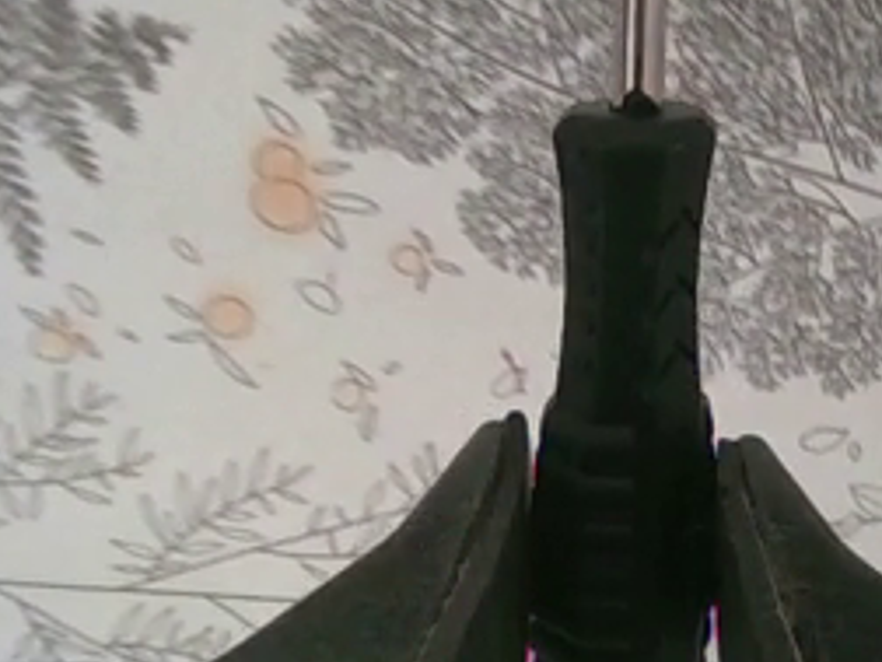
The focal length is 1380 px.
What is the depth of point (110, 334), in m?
0.256
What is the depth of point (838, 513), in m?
0.262
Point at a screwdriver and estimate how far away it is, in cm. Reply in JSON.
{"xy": [624, 439], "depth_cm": 13.5}
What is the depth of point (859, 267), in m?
0.251
